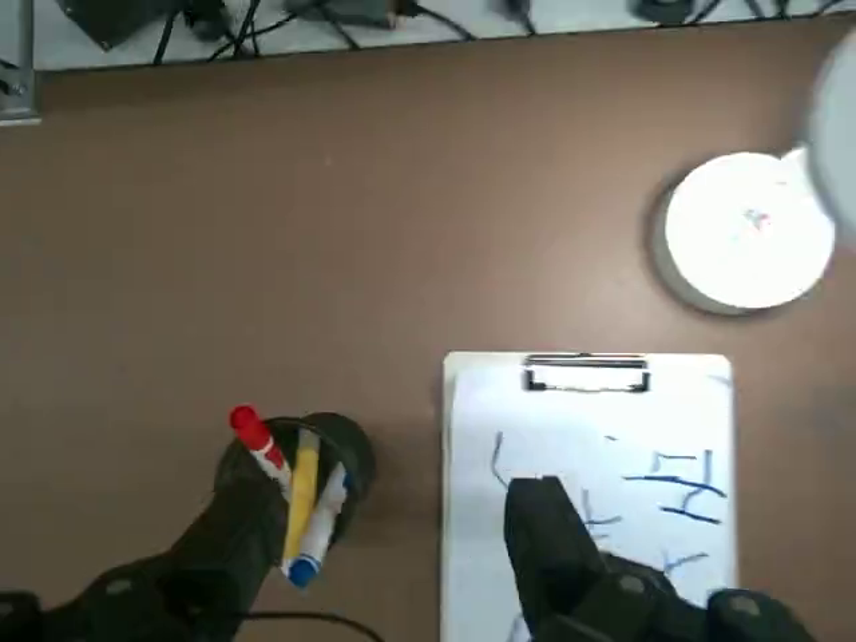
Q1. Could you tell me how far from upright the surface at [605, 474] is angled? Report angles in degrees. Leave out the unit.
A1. 89

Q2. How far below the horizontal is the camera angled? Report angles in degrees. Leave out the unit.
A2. 83

